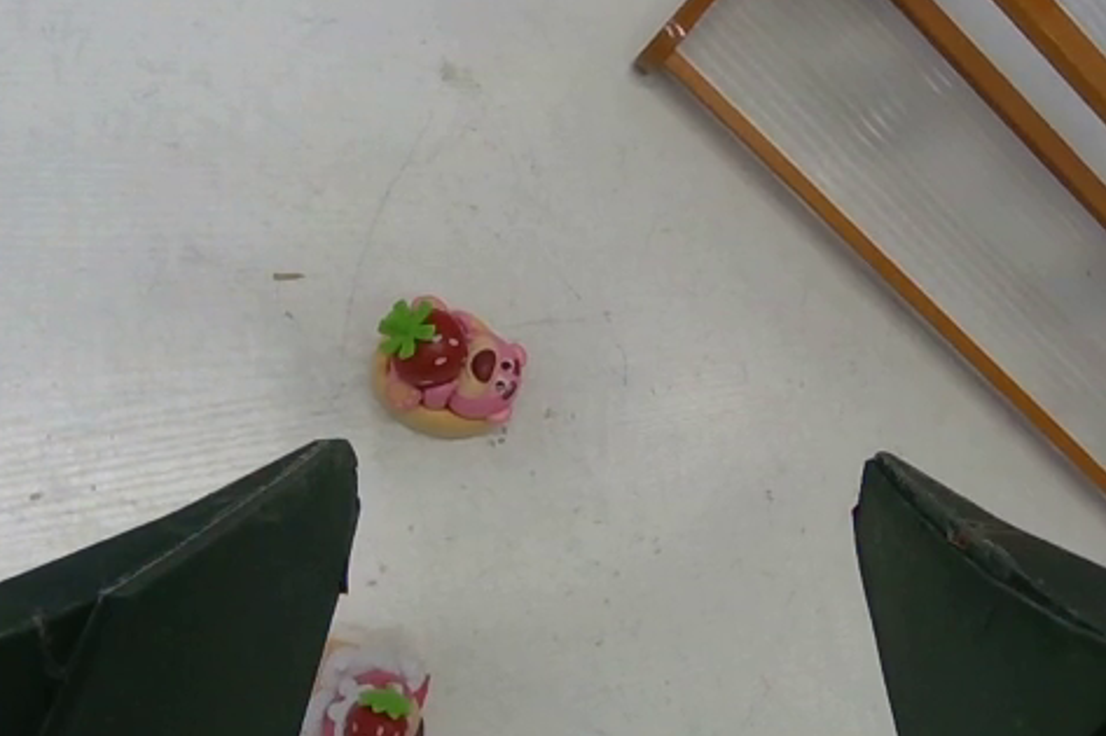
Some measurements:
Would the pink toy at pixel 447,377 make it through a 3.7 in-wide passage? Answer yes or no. yes
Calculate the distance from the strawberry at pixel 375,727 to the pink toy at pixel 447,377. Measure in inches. The distance from the strawberry at pixel 375,727 to the pink toy at pixel 447,377 is 5.2 in.
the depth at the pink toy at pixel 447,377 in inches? The distance from the camera to the pink toy at pixel 447,377 comes out to 14.3 in.
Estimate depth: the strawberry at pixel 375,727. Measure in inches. In camera coordinates, the strawberry at pixel 375,727 has a depth of 11.7 in.
